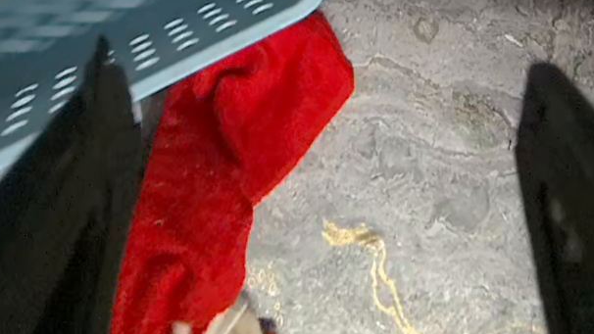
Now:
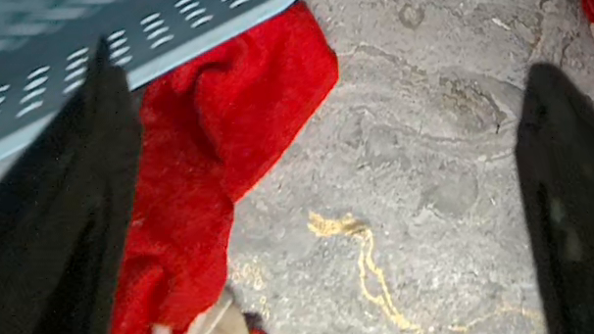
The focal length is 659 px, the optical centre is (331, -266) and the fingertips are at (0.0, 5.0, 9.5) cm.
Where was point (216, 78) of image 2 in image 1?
[235, 84]
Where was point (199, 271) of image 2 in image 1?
[219, 272]
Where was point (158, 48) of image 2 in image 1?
[182, 51]
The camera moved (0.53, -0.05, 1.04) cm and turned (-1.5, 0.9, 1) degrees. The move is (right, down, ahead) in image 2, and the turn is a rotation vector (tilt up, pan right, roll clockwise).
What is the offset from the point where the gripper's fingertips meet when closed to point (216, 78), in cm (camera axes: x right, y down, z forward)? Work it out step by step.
Match in image 1: (235, 84)
Lens distortion: small
Without the rotation = (235, 84) rotated by (1.5, -0.9, -1) degrees = (232, 65)
Disparity in x = 232 - 216 = 16 px
Pixels from centre = 232 - 331 = -99 px
Depth = (focal length * move right - pixels from centre * move ahead) / disparity = (659 * 0.53 - (-99) * 1.04) / 16 = (349.27 - (-102.96)) / 16 = 452.23 / 16 = 28.3 cm
Right of the camera: about -5.0 cm
Down from the camera: about 13.8 cm
Offset = (right, down, depth) - fingertips = (-5.0, 13.8, 28.3) - (0.0, 5.0, 9.5) = (-5.0, 8.8, 18.8) cm
Is that point where the fingertips would close? no
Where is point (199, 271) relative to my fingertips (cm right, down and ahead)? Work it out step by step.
Match in image 1: (219, 272)
Lens distortion: small
Without the rotation = (219, 272) rotated by (1.5, -0.9, -1) degrees = (220, 247)
Disparity in y = 247 - 271 = -24 px
Pixels from centre = 247 - (-266) = 513 px
Depth = (focal length * move down - pixels from centre * move ahead) / disparity = (659 * (-0.05) - 513 * 1.04) / (-24) = (-32.95 - 533.52) / (-24) = -566.47 / (-24) = 23.6 cm
Right of the camera: about -4.7 cm
Down from the camera: about 18.1 cm
Offset = (right, down, depth) - fingertips = (-4.7, 18.1, 23.6) - (0.0, 5.0, 9.5) = (-4.7, 13.1, 14.1) cm
Is that point where the fingertips would close? no
